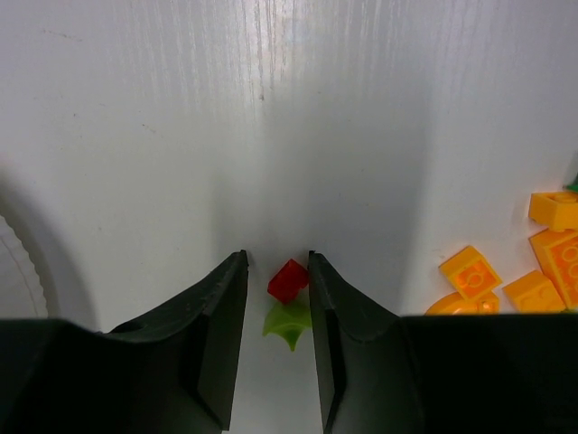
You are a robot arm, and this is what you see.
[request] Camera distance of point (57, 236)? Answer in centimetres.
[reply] around 15.1 centimeters
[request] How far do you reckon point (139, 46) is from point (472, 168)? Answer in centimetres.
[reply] around 13.2 centimeters
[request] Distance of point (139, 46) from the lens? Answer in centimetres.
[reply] around 12.6 centimeters
